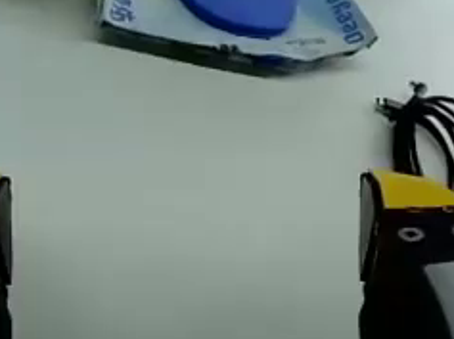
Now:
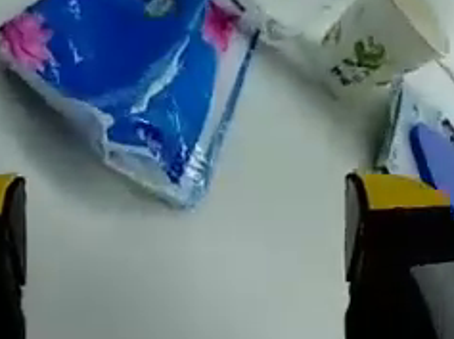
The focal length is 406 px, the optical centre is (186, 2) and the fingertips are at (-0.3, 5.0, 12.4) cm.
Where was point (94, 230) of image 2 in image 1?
out of view
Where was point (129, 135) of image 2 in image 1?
out of view
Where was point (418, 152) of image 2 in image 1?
out of view
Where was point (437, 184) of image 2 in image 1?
[223, 13]
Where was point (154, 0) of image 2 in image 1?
out of view
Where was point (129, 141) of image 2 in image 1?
out of view
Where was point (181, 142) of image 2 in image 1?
out of view
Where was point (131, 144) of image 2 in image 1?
out of view
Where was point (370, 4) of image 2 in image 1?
out of view
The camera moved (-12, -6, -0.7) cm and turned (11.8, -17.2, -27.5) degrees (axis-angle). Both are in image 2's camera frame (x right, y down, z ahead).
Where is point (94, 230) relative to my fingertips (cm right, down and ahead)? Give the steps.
Match in image 1: out of view, so can't triangulate
Depth ≈ 13.7 cm
Right of the camera ≈ -3.6 cm
Down from the camera ≈ 8.9 cm
From the fingertips = (right, down, depth) − fingertips = (-3.6, 8.9, 13.7) − (-0.3, 5.0, 12.4) = (-3.3, 3.9, 1.3) cm
If I closed now, would that point be between the fingertips? no
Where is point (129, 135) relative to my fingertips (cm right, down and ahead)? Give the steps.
Match in image 1: out of view, so can't triangulate
Depth ≈ 15.3 cm
Right of the camera ≈ -2.3 cm
Down from the camera ≈ 5.2 cm
From the fingertips = (right, down, depth) − fingertips = (-2.3, 5.2, 15.3) − (-0.3, 5.0, 12.4) = (-2.0, 0.2, 2.9) cm
If I closed now, would that point be between the fingertips? no
